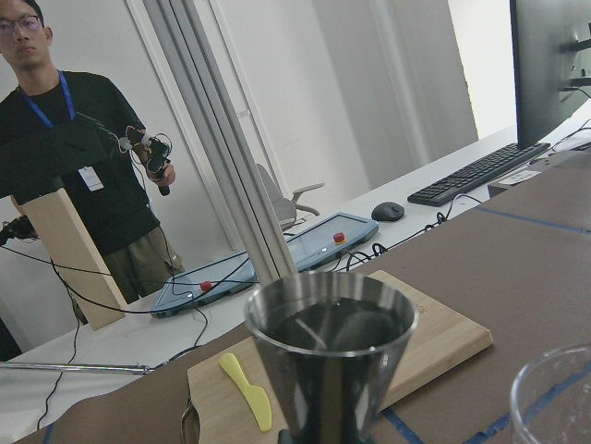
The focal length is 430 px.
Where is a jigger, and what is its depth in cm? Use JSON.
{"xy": [331, 332], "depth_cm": 17.9}
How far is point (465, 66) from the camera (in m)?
2.21
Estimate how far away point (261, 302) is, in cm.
17.2
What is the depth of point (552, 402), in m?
0.17
